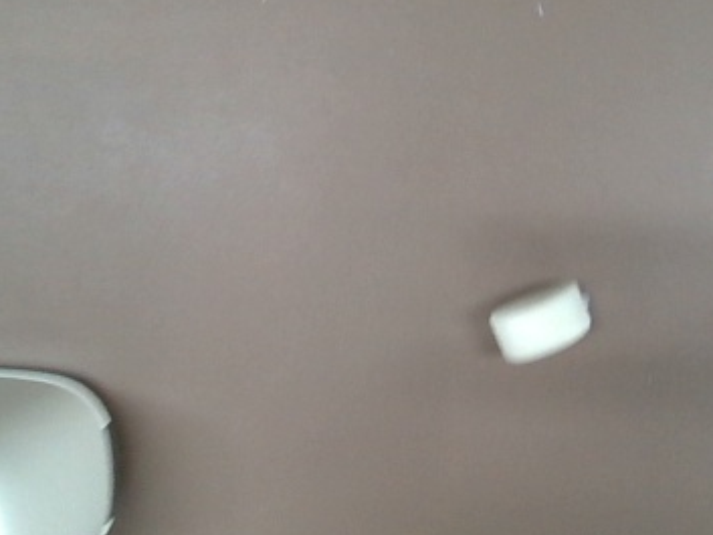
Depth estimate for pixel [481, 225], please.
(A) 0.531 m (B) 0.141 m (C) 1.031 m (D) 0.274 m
A
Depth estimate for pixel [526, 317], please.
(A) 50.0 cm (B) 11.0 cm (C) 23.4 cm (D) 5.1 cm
A
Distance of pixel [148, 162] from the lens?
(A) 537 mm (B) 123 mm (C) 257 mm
A
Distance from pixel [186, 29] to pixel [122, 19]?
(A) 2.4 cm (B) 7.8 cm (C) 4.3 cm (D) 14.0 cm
C
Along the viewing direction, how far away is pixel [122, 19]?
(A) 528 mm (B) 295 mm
A
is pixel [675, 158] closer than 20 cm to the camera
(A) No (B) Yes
A
